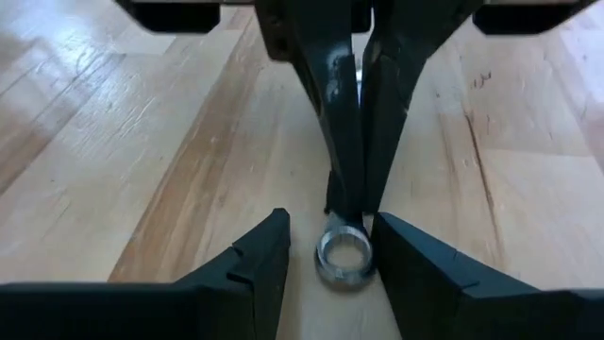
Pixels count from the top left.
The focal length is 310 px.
(1) pixel (x=468, y=57) or pixel (x=43, y=262) nearer to camera
Options: pixel (x=468, y=57) | pixel (x=43, y=262)
Solution: pixel (x=43, y=262)
(2) How far is the wrench at (x=343, y=259) from me, looking through this camera?
Options: 68 mm | 107 mm
Solution: 107 mm
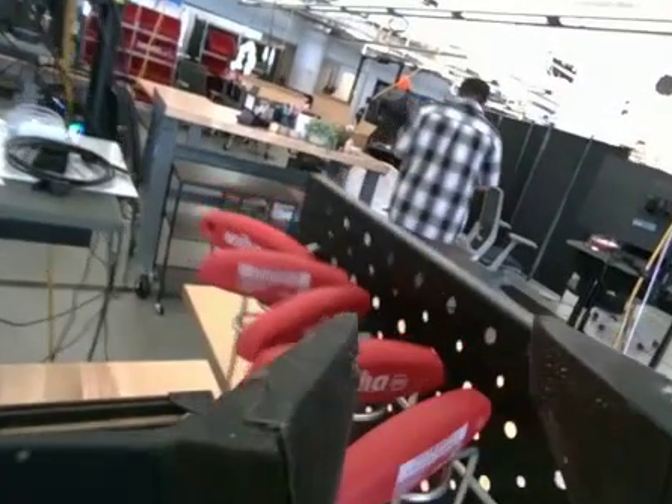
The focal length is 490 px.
(3) pixel (x=468, y=494) or pixel (x=550, y=47) nearer to camera
Options: pixel (x=468, y=494) | pixel (x=550, y=47)
Solution: pixel (x=468, y=494)
(4) How far is pixel (x=326, y=233) from me, looking through this camera?
Options: 312 mm | 172 mm
Solution: 312 mm
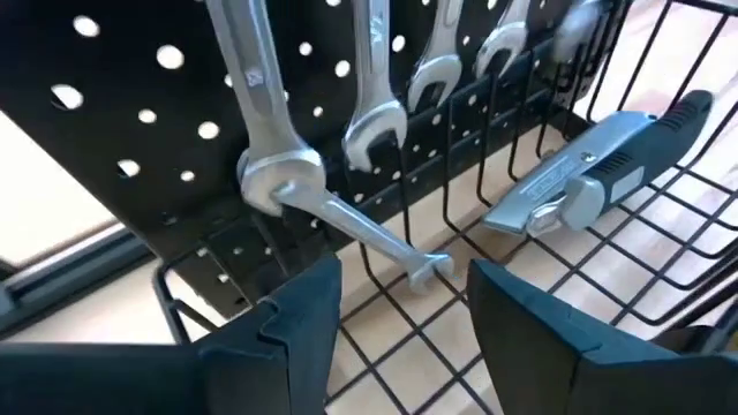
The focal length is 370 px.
(5) pixel (x=63, y=393) or the grey utility knife at (x=600, y=167) nearer to camera
Options: pixel (x=63, y=393) | the grey utility knife at (x=600, y=167)
Solution: pixel (x=63, y=393)
(6) How far is pixel (x=552, y=285) from me, looking through this camera?
Options: 220 mm | 111 mm
Solution: 220 mm
